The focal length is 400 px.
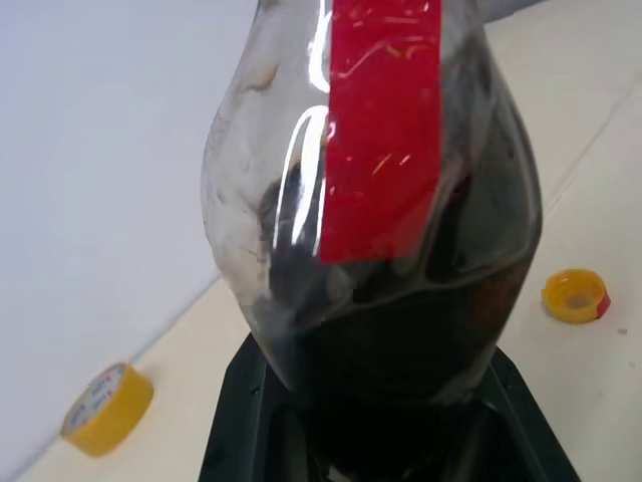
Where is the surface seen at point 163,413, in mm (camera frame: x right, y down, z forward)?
(-162, 175, 401)

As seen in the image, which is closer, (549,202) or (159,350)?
(549,202)

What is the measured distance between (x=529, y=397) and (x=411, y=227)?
0.117 ft

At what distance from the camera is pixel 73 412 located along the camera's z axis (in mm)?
420

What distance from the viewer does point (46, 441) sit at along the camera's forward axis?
0.45 metres

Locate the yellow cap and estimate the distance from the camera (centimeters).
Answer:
(575,296), 22.2 centimeters

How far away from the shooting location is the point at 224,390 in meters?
0.07

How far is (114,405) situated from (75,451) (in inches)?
4.63

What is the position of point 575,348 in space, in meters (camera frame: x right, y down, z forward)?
(0.132, 0.055, 0.204)

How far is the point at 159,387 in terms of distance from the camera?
1.468 ft

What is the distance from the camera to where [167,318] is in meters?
0.53

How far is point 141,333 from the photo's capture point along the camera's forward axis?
1.666ft

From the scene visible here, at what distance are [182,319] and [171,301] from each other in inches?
1.16

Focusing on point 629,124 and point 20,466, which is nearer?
point 629,124

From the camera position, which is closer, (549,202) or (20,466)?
(549,202)

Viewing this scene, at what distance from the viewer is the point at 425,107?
56 millimetres

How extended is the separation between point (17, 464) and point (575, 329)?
0.56m

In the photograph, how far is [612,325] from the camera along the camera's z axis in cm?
20.1
